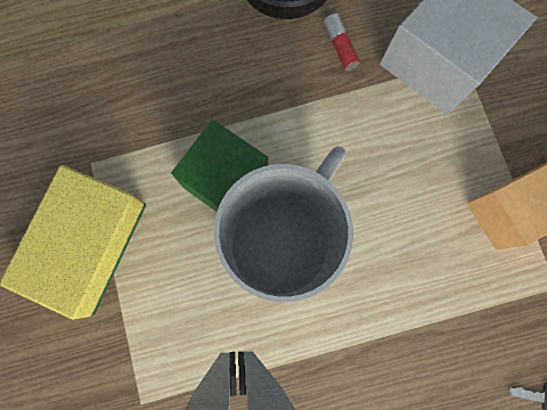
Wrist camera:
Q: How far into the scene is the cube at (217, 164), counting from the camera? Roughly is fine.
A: Estimated at 0.32 m.
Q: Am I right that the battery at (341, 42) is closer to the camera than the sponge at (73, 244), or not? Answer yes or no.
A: no
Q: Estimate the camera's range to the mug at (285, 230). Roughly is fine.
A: Looks like 0.36 m.
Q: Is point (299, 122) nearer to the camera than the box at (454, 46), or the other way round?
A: I'd say the box at (454, 46).
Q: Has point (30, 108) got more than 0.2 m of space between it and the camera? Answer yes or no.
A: yes
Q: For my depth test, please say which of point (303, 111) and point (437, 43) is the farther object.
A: Point (303, 111).
